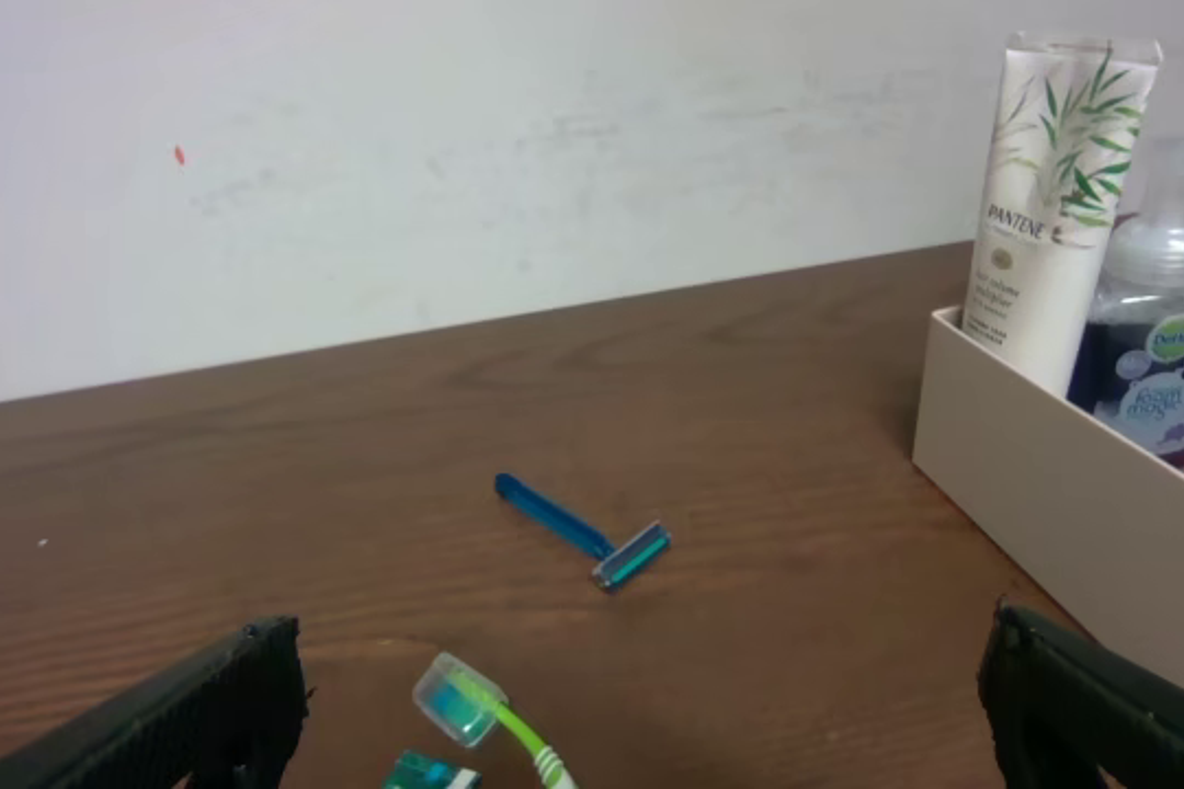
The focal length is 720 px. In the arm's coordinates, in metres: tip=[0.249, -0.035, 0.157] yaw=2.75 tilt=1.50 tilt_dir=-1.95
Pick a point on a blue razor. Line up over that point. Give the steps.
Blue razor: pixel (625, 559)
Spot straight below the gripper: below the image
Error right in the image ≈ -0.013 m
Error up in the image ≈ 0.186 m
Image right, in the arm's axes = (cos(yaw), sin(yaw)) = (cos(2.75), sin(2.75)) = (-0.924, 0.382)
Image up, in the arm's axes = (-sin(yaw), cos(yaw)) = (-0.382, -0.924)
Move = error right * image right + error up * image up = -0.013 * (-0.924, 0.382) + 0.186 * (-0.382, -0.924) = (-0.059, -0.177) m
New position = tip + move = (0.249, -0.035) + (-0.059, -0.177) = (0.190, -0.212) m
Distance to move = sqrt((-0.059)^2 + (-0.177)^2) = 0.187 m
Lined up already (within 0.02 m)? 0.187 >= 0.02, so no
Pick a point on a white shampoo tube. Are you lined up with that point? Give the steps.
White shampoo tube: pixel (1077, 79)
Spot straight below the gripper: below the image
Error right in the image ≈ 0.168 m
Error up in the image ≈ 0.219 m
Image right, in the arm's axes = (cos(yaw), sin(yaw)) = (cos(2.75), sin(2.75)) = (-0.924, 0.382)
Image up, in the arm's axes = (-sin(yaw), cos(yaw)) = (-0.382, -0.924)
Move = error right * image right + error up * image up = 0.168 * (-0.924, 0.382) + 0.219 * (-0.382, -0.924) = (-0.239, -0.138) m
New position = tip + move = (0.249, -0.035) + (-0.239, -0.138) = (0.010, -0.173) m
Distance to move = sqrt((-0.239)^2 + (-0.138)^2) = 0.276 m
Lined up (within 0.02 m)? 0.276 >= 0.02, so no
